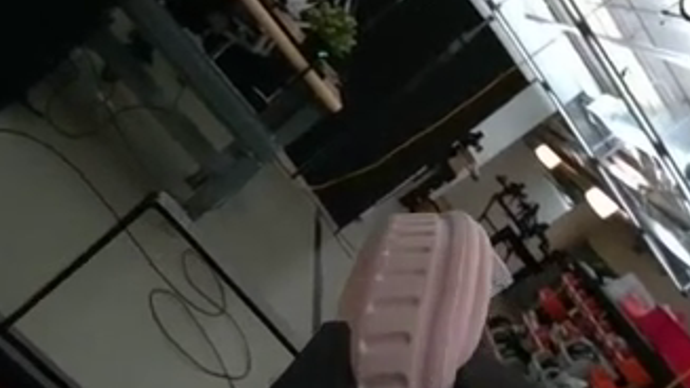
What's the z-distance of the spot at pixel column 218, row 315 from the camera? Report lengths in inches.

103.8 inches

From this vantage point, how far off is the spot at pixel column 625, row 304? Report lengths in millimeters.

2967 millimeters

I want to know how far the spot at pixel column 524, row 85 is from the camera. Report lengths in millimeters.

4345 millimeters

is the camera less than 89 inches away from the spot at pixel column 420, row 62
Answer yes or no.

no

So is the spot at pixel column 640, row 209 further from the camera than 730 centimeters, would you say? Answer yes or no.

no

